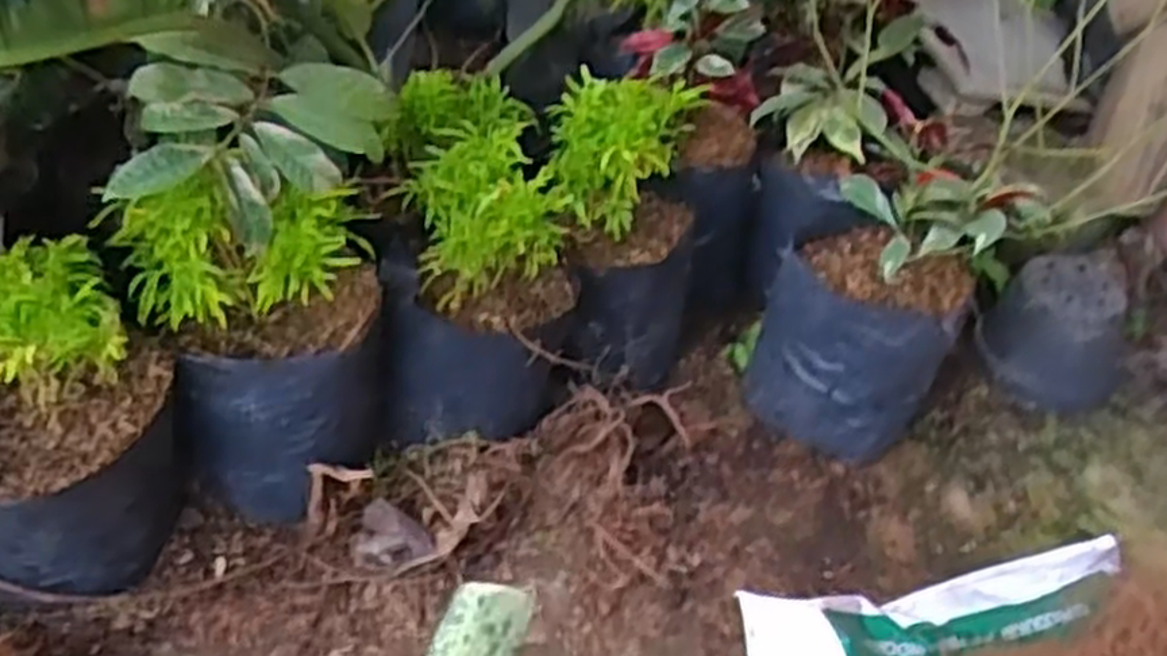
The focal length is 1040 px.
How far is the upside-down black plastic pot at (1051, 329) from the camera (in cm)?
97.4
